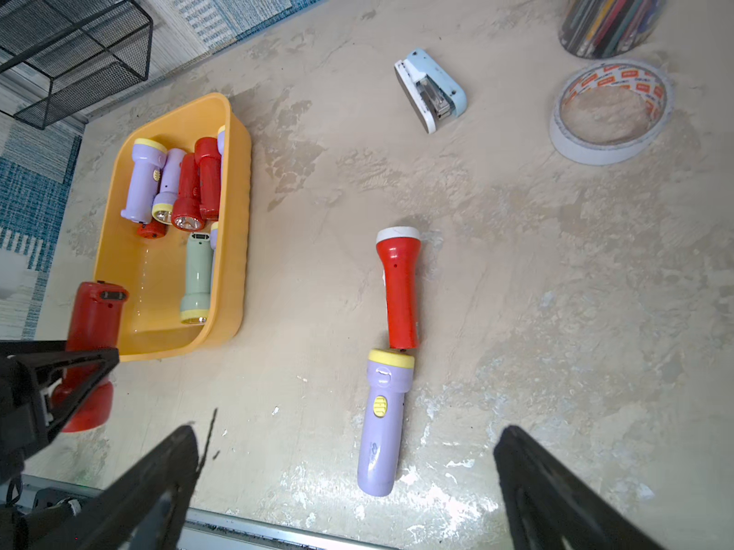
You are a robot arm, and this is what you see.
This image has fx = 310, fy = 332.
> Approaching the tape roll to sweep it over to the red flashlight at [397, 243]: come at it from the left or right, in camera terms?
Right
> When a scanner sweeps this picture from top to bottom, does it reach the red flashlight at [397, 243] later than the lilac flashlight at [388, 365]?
No
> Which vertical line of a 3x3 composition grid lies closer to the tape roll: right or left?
Right
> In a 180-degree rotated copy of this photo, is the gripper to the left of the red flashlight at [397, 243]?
No
